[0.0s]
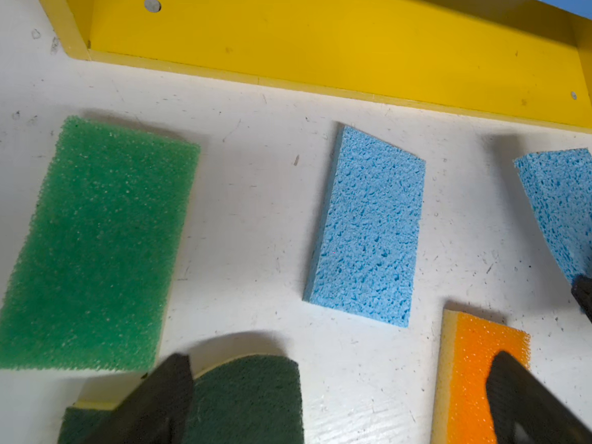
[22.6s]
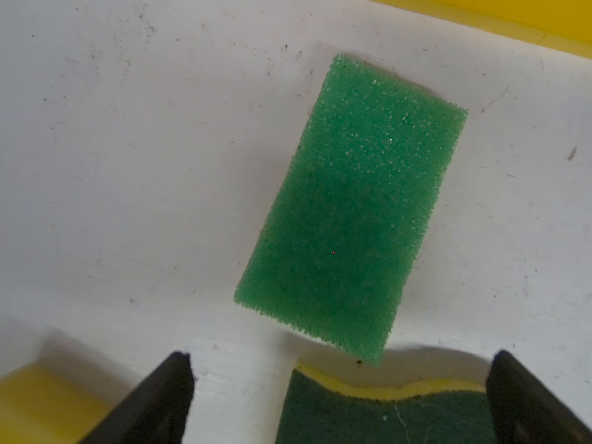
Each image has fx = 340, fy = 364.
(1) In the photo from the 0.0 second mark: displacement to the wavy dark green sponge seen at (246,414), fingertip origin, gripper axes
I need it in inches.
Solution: 1.8 to the left, then 3.8 down, then 1.8 forward
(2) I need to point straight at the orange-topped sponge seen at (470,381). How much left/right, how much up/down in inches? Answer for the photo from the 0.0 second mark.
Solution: 3.7 to the right, then 5.6 down
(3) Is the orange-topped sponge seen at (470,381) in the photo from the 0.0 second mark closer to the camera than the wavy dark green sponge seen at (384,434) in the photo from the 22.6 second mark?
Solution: nope
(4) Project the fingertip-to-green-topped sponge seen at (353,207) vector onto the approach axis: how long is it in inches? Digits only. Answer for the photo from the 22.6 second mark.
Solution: 2.6
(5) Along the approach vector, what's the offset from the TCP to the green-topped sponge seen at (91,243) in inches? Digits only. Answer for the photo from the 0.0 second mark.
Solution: 3.1
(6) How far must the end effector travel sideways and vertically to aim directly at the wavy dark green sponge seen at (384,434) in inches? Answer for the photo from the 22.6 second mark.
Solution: 0.8 to the right, then 2.3 down
